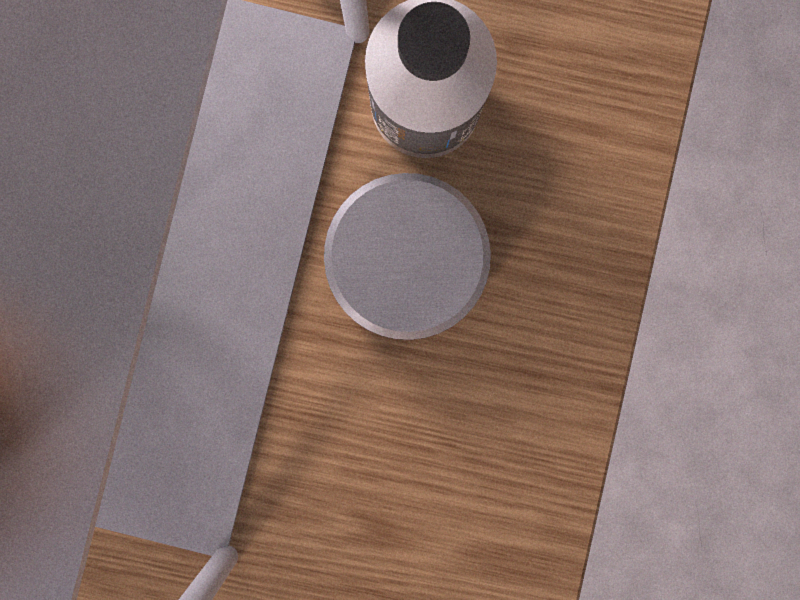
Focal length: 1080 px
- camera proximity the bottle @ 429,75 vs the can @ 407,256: the bottle
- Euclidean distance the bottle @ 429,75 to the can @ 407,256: 123 mm
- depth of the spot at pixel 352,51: 579 mm
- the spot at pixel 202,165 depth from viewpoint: 575 mm
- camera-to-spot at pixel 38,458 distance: 254 mm
